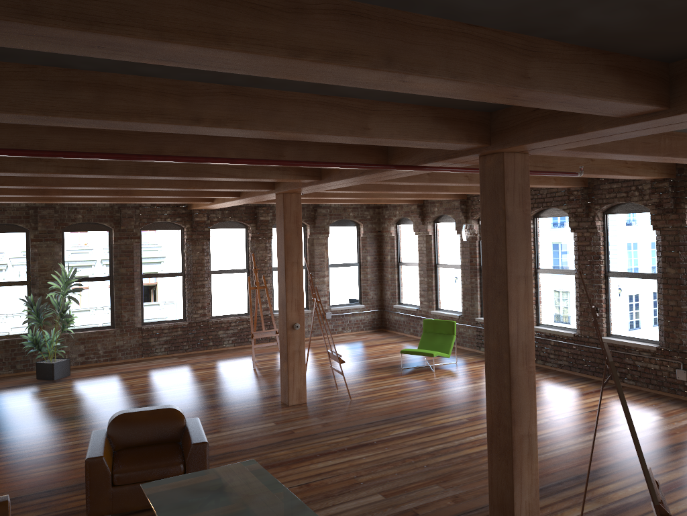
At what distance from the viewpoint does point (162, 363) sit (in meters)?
11.8

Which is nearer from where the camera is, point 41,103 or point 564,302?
point 41,103

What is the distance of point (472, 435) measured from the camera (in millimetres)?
7141

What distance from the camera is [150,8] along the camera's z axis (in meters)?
2.01

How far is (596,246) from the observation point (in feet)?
31.7

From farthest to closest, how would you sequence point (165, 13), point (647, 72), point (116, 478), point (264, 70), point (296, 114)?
point (116, 478) > point (296, 114) > point (647, 72) > point (264, 70) > point (165, 13)

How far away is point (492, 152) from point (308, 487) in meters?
3.62

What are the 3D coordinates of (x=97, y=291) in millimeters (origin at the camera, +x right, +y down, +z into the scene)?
(-4969, 1226, 12010)

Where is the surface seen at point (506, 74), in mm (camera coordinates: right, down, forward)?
(772, -734, 2807)

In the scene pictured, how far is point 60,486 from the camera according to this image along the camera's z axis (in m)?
5.98

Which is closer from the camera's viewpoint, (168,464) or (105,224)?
(168,464)

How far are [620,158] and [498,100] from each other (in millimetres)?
3376

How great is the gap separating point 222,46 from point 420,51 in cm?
89

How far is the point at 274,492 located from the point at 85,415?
515 centimetres

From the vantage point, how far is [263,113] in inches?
149

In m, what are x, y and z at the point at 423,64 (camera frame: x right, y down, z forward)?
(0.35, -0.72, 2.57)

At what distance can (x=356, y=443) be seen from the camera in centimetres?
697

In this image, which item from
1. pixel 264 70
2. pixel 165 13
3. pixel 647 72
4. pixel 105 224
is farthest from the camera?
pixel 105 224

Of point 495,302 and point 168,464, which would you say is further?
point 168,464

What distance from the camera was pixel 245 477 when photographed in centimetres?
469

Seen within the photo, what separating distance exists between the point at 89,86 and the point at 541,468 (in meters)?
5.50

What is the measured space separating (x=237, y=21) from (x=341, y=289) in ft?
42.1

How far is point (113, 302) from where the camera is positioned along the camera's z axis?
1213 cm
